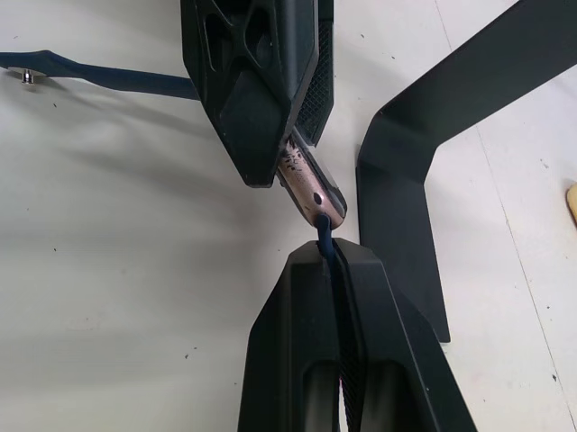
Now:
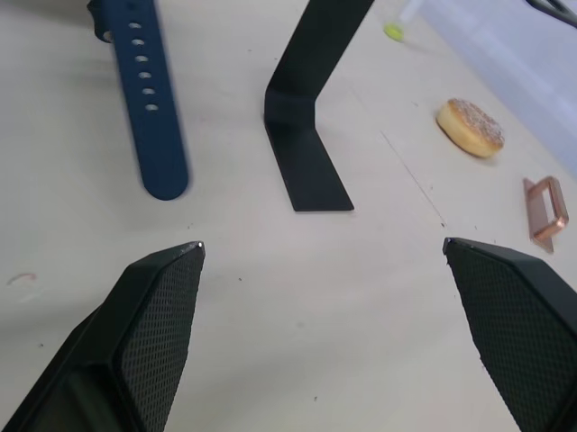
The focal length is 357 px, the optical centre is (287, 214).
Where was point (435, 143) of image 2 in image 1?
[559, 231]
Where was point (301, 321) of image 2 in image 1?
out of view
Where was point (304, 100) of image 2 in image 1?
[423, 140]
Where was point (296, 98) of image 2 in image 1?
[412, 135]
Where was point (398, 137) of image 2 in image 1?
[519, 214]
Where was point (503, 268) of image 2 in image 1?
on the gripper
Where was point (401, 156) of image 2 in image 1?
[519, 247]
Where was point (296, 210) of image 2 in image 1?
hidden
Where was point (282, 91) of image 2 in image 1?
[398, 120]
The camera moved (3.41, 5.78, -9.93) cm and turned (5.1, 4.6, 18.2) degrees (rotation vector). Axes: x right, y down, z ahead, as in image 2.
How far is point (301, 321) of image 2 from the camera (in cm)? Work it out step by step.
Same point in image 1: out of view, so can't triangulate
Estimated depth ~ 20.4 cm
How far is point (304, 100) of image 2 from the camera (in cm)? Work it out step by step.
Same point in image 1: (423, 140)
Lens distortion: small
Corrected for the turn = (423, 140) rotated by (-5.1, -4.6, -18.2) degrees = (366, 141)
Disparity in x = 366 - 304 = 62 px
Pixels from centre = 366 - 287 = 79 px
Depth = (focal length * move right - pixels from centre * move ahead) / disparity = (357 * 3.41 - 79 * (-9.93)) / 62 = (1217.37 - (-784.47)) / 62 = 2001.84 / 62 = 32.3 cm
